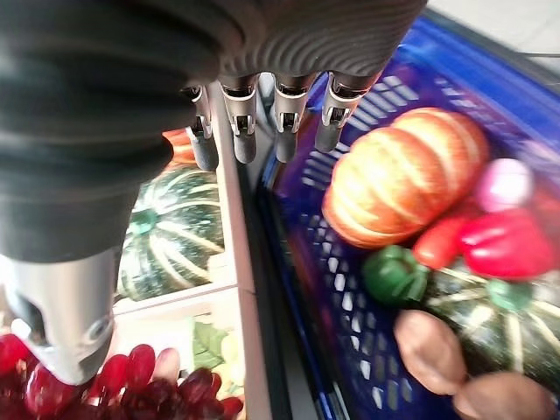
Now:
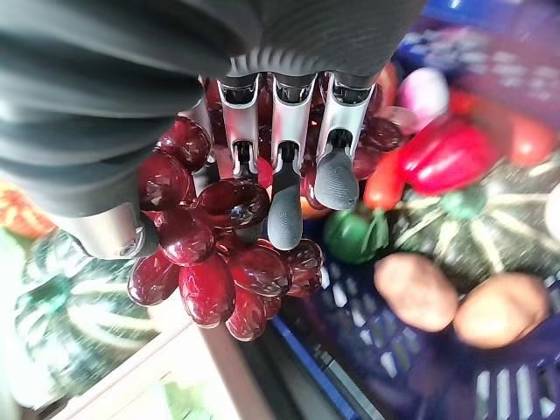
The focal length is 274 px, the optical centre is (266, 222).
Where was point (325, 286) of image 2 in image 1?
[346, 309]
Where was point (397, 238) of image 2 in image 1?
[430, 298]
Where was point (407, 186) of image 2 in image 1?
[458, 257]
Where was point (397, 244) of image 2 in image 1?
[428, 303]
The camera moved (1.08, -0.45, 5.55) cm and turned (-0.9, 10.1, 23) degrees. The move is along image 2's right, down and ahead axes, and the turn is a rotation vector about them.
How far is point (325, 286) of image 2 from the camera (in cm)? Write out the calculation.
In image 1: (346, 309)
Lens distortion: small
With the camera's turn undone = (346, 309) rotated by (0.9, -10.1, -23) degrees = (322, 274)
Disparity in y = 274 - 286 = -12 px
Pixels from centre = 274 - 222 = 52 px
Depth = (focal length · move down - pixels from centre · move ahead) / disparity = (274 · (-0.45) - 52 · 5.55) / (-12) = (-123.3 - 288.6) / (-12) = -411.9 / (-12) = 34.3 cm
